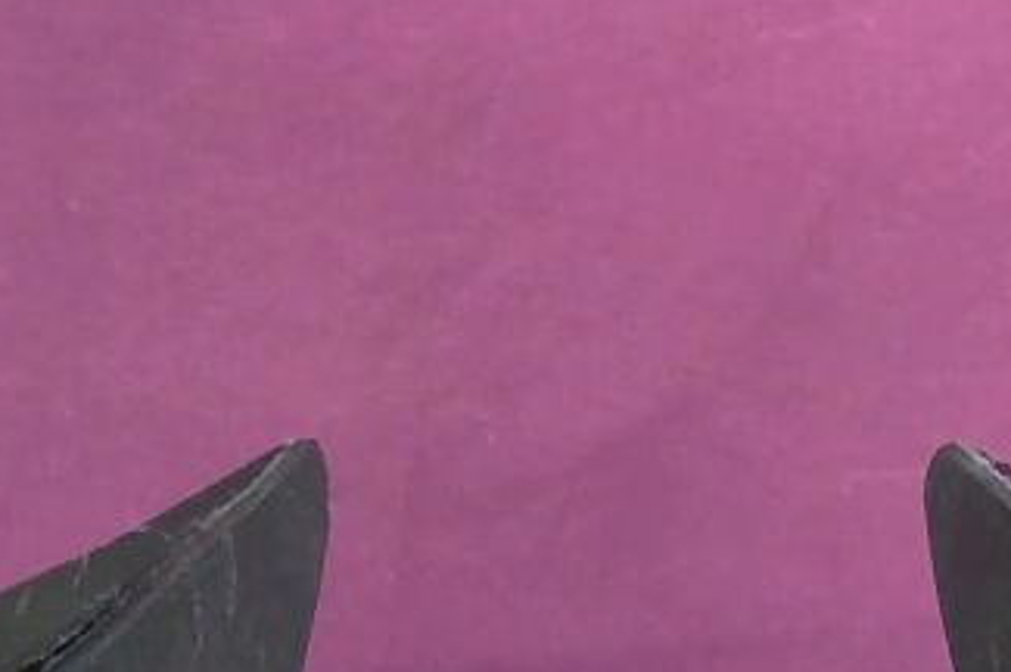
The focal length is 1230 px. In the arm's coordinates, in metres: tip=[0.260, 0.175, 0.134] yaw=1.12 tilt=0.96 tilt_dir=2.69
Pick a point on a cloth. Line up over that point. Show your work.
Cloth: at (623, 48)
Spot straight below the gripper: (632, 455)
Error right in the picture ~ -0.002 m
Error up in the picture ~ 0.089 m
Picture right, in the arm's axes = (cos(yaw), sin(yaw)) = (cos(1.12), sin(1.12)) = (0.436, 0.900)
Picture up, in the arm's axes = (-sin(yaw), cos(yaw)) = (-0.900, 0.436)
Move = error right * picture right + error up * picture up = -0.002 * (0.436, 0.900) + 0.089 * (-0.900, 0.436) = (-0.081, 0.037) m
Target = tip + move = (0.260, 0.175) + (-0.081, 0.037) = (0.179, 0.212) m
Distance to move = sqrt((-0.081)**2 + 0.037**2) = 0.089 m
Lined up before the move (within 0.02 m)? 0.089 >= 0.02, so no
